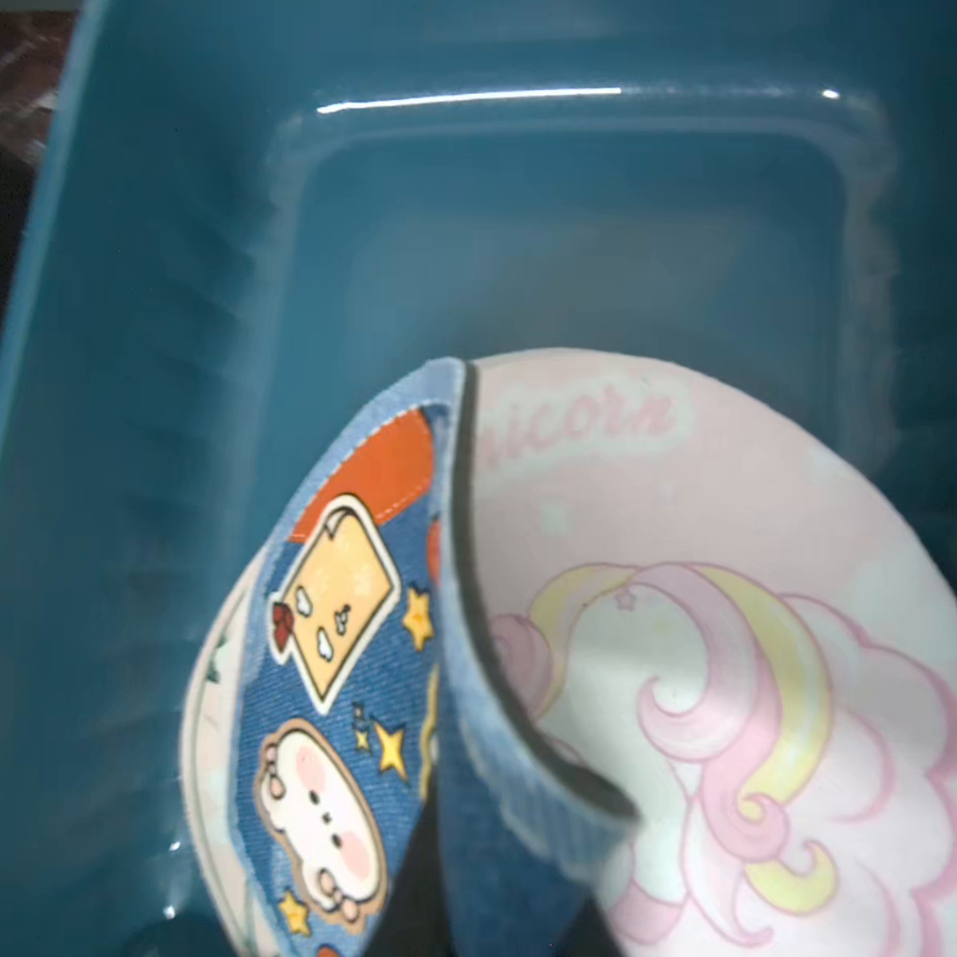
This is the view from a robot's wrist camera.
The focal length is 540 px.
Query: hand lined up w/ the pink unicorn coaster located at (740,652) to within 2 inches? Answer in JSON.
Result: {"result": false}
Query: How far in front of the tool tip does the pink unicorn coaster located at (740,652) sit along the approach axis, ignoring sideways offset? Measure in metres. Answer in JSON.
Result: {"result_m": 0.037}
